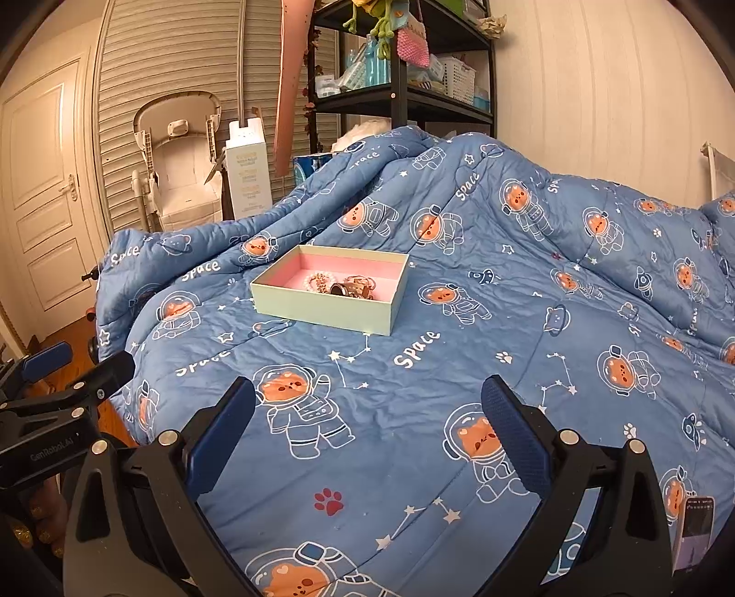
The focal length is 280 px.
Prompt: Need to know if the surface at (301, 525) is further from the camera than the blue space-print quilt located at (505, 322). (yes/no)
Response: No

Prompt: Quick one: depth of the surface at (439, 305)?
Response: ~39.7 cm

Prompt: How far does the camera sit from the pale green box located at (321, 308)?
Response: ~35.3 cm

Prompt: how far the surface at (515, 358) from the blue space-print quilt located at (505, 322)
Response: ~7.1 cm

